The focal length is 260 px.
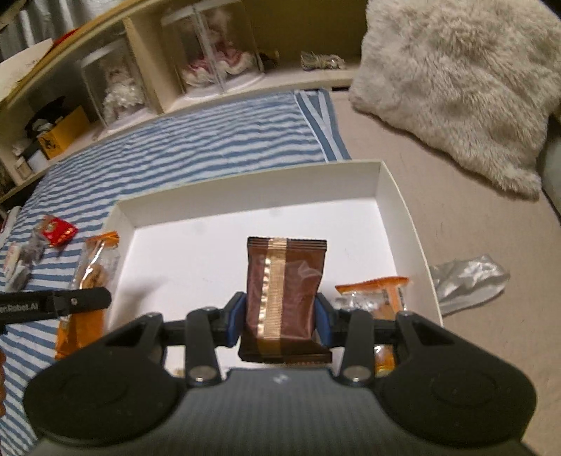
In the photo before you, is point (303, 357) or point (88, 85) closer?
point (303, 357)

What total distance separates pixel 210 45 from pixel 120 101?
257 millimetres

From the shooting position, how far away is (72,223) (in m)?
0.342

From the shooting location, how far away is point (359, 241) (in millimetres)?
250

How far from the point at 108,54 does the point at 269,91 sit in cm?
40.7

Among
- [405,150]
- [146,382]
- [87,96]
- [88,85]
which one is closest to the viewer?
[146,382]

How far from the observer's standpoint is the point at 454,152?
29.2 centimetres

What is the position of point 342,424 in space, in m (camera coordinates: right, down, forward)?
(0.012, 0.037, 0.041)

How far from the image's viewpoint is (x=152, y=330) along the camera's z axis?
75 mm

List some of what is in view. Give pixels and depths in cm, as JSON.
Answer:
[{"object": "white box", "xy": [245, 200], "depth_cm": 28.5}, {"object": "brown snack packet", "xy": [285, 280], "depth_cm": 12.8}, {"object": "crumpled silver wrapper", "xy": [470, 276], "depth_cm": 20.7}]

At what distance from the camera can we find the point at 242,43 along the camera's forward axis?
1.484ft

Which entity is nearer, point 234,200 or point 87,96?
point 234,200

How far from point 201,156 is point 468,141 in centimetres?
38.4

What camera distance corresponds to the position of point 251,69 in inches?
19.37

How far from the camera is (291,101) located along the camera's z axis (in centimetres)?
42.6

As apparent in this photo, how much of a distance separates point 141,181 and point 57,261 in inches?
7.72

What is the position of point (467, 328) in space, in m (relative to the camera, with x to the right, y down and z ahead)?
(0.179, 0.086, 0.192)

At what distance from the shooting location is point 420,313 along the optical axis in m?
0.172
